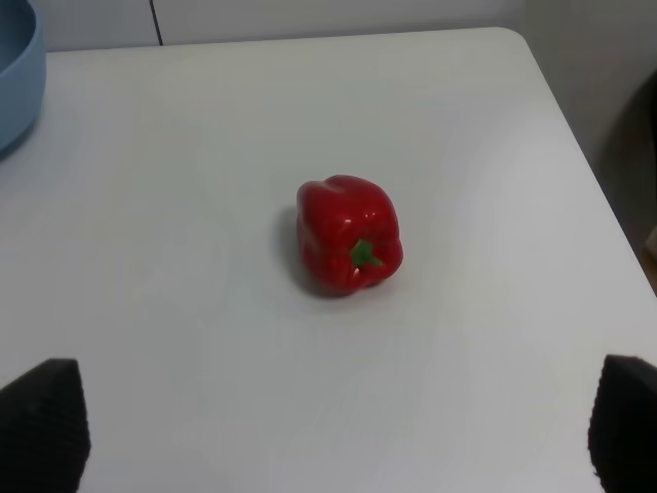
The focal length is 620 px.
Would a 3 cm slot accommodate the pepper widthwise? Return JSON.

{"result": false}

